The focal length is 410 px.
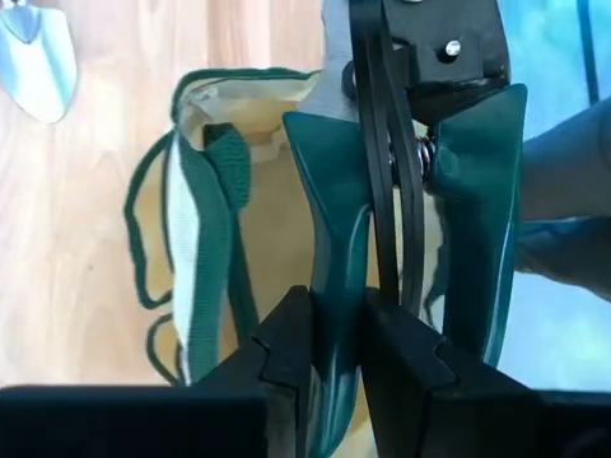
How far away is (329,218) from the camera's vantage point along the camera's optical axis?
0.092 metres

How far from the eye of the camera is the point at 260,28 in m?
0.309

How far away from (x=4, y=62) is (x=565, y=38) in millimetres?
1948

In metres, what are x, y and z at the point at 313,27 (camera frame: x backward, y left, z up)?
(-0.328, -0.006, 0.161)

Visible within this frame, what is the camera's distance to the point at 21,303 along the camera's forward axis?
0.227 meters

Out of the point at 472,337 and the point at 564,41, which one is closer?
the point at 472,337

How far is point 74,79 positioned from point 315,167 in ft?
0.752

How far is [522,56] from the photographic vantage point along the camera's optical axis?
1535 millimetres

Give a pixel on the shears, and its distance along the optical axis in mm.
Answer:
(337, 272), 91 mm

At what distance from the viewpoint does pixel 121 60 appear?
0.266 meters

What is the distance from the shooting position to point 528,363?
1509 mm

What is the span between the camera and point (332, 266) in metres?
0.092

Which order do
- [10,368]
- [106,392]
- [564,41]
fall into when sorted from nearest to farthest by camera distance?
[106,392], [10,368], [564,41]

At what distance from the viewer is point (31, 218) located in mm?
235

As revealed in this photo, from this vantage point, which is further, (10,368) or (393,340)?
(10,368)

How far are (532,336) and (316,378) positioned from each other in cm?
170.8

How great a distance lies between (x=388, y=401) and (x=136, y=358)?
0.702 feet

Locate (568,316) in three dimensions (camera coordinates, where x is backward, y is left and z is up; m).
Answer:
(-1.624, -1.027, -0.341)
